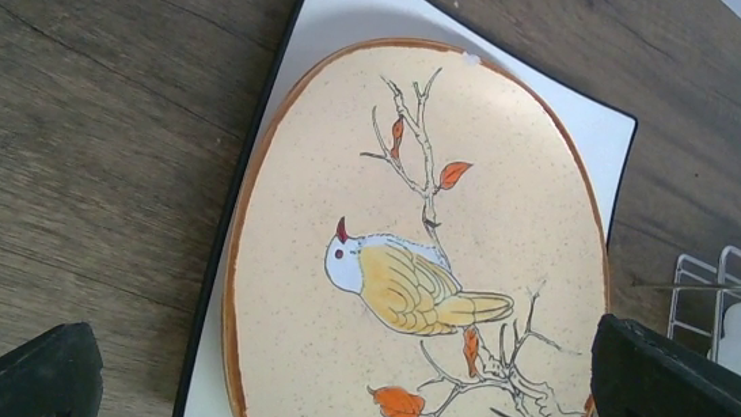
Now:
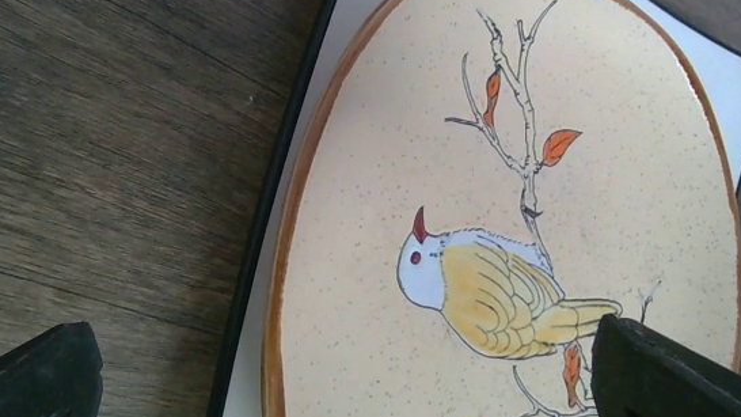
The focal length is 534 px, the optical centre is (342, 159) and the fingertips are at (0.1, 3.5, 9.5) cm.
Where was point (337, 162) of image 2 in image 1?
[276, 182]
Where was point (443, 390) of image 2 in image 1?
[363, 355]
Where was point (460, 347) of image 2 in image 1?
[376, 322]
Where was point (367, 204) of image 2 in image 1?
[300, 213]
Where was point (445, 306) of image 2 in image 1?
[363, 291]
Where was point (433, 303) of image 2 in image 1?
[353, 288]
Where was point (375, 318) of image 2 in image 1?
[308, 296]
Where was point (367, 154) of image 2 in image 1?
[299, 177]
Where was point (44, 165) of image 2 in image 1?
[71, 186]
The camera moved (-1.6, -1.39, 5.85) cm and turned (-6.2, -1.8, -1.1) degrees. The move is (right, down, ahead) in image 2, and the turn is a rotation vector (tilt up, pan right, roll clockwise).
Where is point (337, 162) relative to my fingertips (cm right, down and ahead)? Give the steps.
Same point in image 1: (276, 182)
Lens distortion: small
With the camera's turn undone = (276, 182) rotated by (6.2, 1.8, 1.1) degrees = (293, 123)
Disparity in x = 293 - 337 = -44 px
Pixels from centre = 293 - 342 = -49 px
Depth = (focal length · move right - pixels from centre · move ahead) / disparity = (534 · (-1.6) - (-49) · 5.85) / (-44) = (-854.4 - (-286.65)) / (-44) = -567.75 / (-44) = 12.9 cm
Right of the camera = (x - centre x) · depth / focal length = (337 - 342) · 12.9 / 534 = -0.1 cm
Down from the camera = (y - centre y) · depth / focal length = (162 - 159) · 12.9 / 534 = 0.1 cm
From the fingertips = (right, down, depth) - fingertips = (-0.1, 0.1, 12.9) - (0.1, 3.5, 9.5) = (-0.2, -3.4, 3.4) cm
Between the fingers? no
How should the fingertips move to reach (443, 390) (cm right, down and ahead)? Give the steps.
Same point in image 1: (363, 355)
Lens distortion: small
With the camera's turn undone = (363, 355) rotated by (6.2, 1.8, 1.1) degrees = (376, 292)
Disparity in y = 292 - 390 = -98 px
Pixels from centre = 292 - 159 = 133 px
Depth = (focal length · move down - pixels from centre · move ahead) / disparity = (534 · (-1.39) - 133 · 5.85) / (-98) = (-742.26 - 778.05) / (-98) = -1520.31 / (-98) = 15.5 cm
Right of the camera = (x - centre x) · depth / focal length = (443 - 342) · 15.5 / 534 = 2.9 cm
Down from the camera = (y - centre y) · depth / focal length = (390 - 159) · 15.5 / 534 = 6.7 cm
From the fingertips = (right, down, depth) - fingertips = (2.9, 6.7, 15.5) - (0.1, 3.5, 9.5) = (2.8, 3.2, 6.0) cm
Between the fingers? no
